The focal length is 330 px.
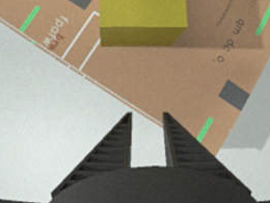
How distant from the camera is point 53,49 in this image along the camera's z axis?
20.6 centimetres

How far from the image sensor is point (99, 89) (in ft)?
0.797

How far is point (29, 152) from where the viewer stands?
23.6 cm

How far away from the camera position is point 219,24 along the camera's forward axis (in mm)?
216

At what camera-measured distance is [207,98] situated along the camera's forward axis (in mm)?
213

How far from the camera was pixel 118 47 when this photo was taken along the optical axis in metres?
0.210

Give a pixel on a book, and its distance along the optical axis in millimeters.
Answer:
(64, 1), 208 millimeters
